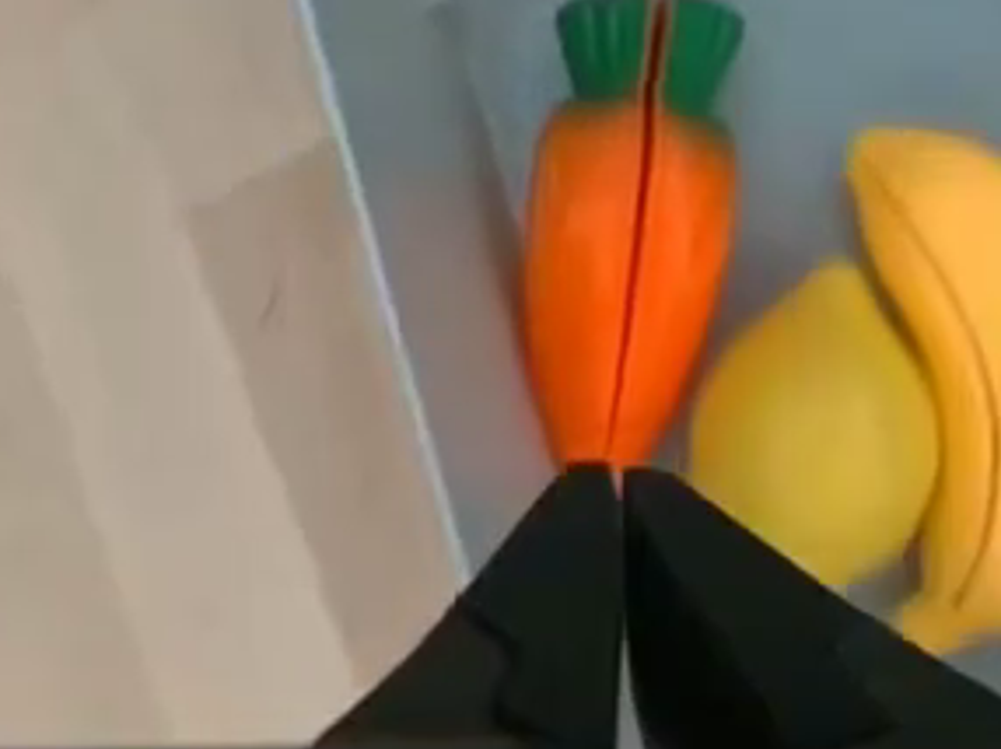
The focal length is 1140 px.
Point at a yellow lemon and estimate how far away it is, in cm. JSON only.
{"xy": [810, 421], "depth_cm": 18.8}
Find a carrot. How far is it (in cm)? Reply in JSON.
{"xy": [631, 197], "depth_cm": 19.2}
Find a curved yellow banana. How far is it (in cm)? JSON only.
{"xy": [988, 271], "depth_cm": 18.8}
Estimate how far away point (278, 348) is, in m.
0.25
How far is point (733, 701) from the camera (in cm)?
6.8
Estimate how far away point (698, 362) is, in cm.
21.5
